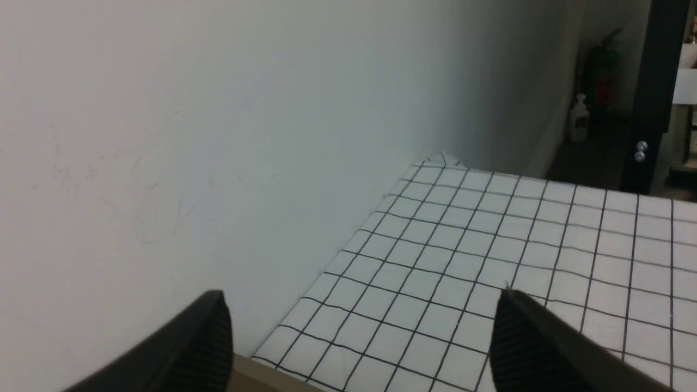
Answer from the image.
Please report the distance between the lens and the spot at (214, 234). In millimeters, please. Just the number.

446

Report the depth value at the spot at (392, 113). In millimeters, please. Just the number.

674

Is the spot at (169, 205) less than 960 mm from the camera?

yes

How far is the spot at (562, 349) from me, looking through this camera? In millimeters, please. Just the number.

87

